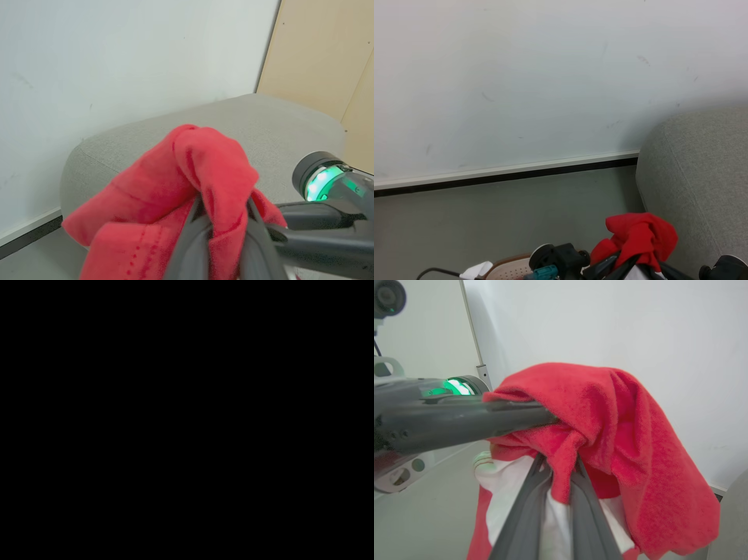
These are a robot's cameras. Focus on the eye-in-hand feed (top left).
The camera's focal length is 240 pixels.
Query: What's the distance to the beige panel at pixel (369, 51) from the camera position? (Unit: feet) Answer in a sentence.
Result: It's roughly 4 ft from the lens.
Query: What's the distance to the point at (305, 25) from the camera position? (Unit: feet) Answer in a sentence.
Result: It's roughly 4 ft from the lens.
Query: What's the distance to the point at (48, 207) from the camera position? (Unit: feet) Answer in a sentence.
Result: It's roughly 2 ft from the lens.
